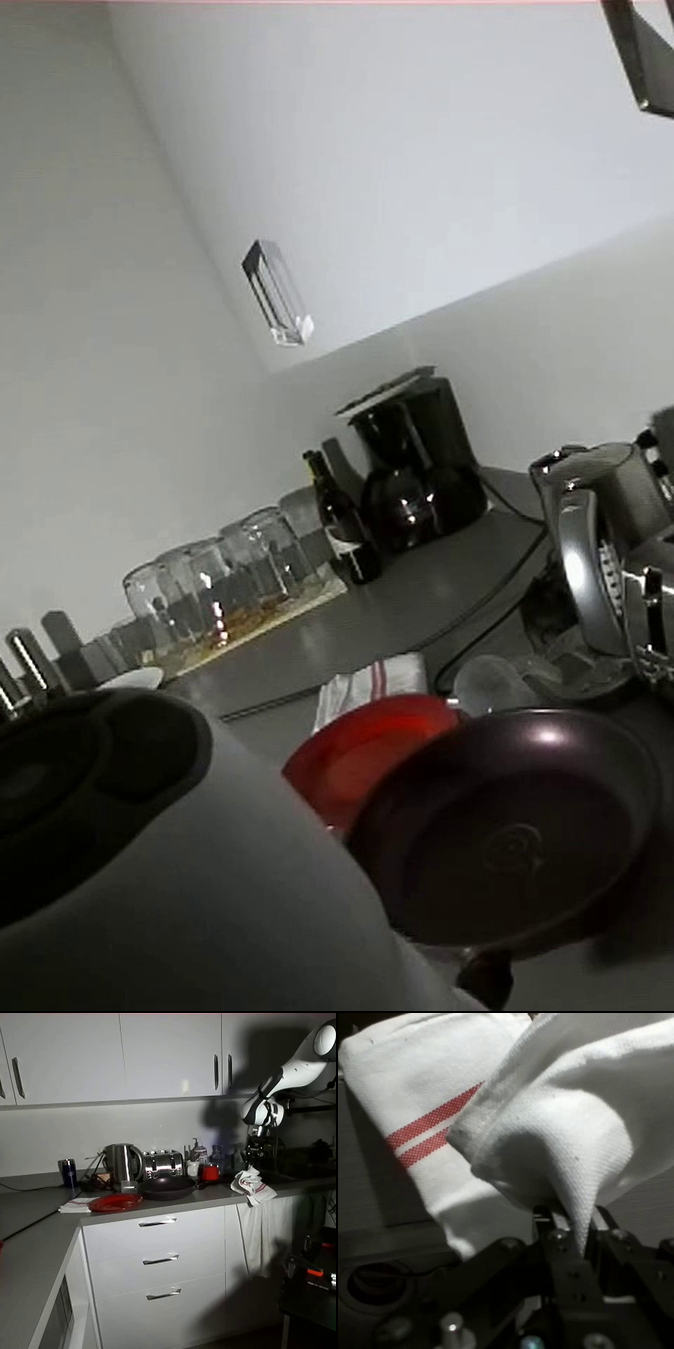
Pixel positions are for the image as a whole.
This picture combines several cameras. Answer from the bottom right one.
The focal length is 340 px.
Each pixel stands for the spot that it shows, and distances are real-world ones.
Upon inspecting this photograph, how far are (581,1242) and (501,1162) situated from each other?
0.05m

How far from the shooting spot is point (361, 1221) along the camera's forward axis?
0.865ft

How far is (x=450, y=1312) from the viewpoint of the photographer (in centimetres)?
8.8

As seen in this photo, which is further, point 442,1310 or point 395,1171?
point 395,1171

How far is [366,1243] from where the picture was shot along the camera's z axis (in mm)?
273

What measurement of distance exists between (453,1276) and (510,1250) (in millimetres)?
22

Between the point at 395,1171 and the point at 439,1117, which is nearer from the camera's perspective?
the point at 439,1117

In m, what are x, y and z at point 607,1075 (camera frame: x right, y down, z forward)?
(0.040, -0.041, 0.135)

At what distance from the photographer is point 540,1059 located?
0.14 metres

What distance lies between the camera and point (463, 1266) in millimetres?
107

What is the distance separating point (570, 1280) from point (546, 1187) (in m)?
0.06

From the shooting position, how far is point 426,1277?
52.4 centimetres

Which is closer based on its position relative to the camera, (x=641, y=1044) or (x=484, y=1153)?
(x=641, y=1044)

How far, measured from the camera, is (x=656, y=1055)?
0.13 meters

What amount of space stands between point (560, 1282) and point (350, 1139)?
0.636 ft

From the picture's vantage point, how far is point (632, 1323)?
0.09 m

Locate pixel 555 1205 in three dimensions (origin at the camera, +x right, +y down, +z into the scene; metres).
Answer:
(0.022, 0.011, 0.156)

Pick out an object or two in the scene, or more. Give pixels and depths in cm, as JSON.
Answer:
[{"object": "sink drain", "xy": [377, 1283], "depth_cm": 52.4}, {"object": "towel", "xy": [579, 1139], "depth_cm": 13.4}]
